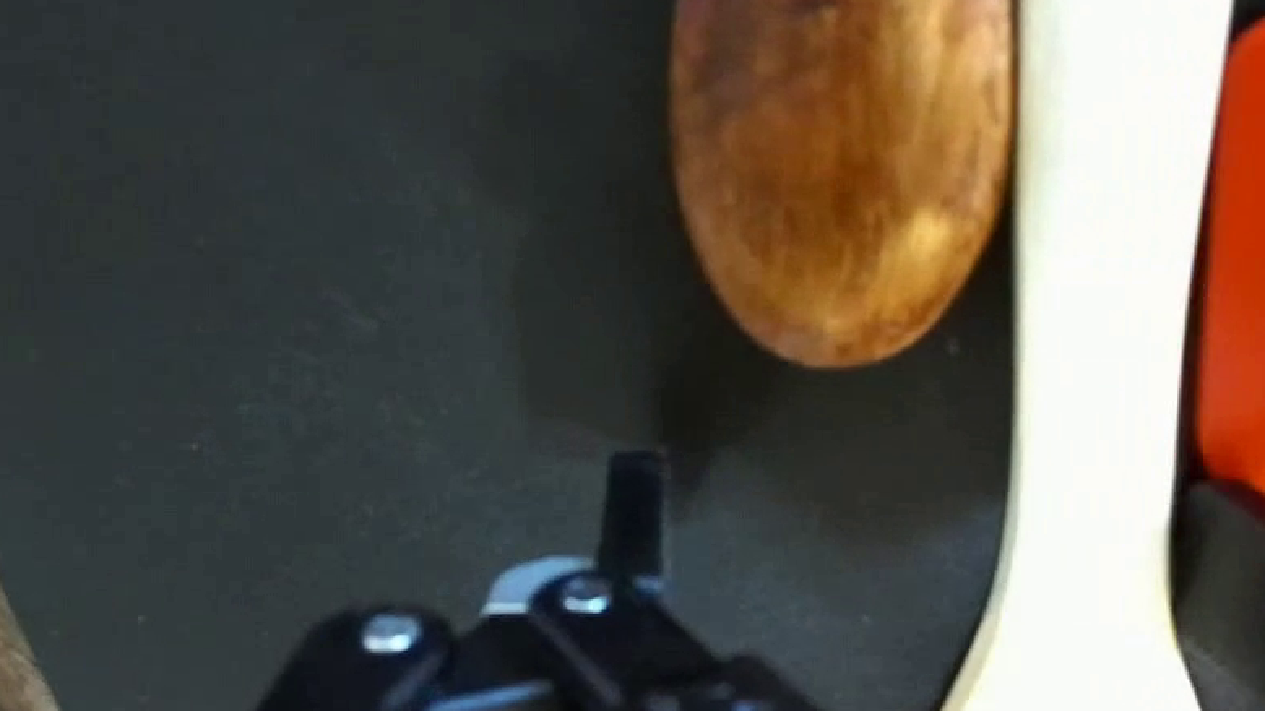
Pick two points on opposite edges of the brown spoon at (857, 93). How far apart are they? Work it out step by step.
True size ≈ 3.8 cm
Opposite edges: (669, 93), (1014, 93)
Size in pixels = 1014 - 669 = 345 px
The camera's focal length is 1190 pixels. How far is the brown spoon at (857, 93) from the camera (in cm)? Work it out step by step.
Depth = focal length * true size / size in pixels = 1190 * 3.8 / 345 = 13.1 cm
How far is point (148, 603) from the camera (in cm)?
20.4
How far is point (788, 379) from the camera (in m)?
0.16
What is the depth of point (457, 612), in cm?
19.2
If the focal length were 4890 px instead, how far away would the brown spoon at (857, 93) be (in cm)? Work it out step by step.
Depth = focal length * true size / size in pixels = 4890 * 3.8 / 345 = 53.9 cm
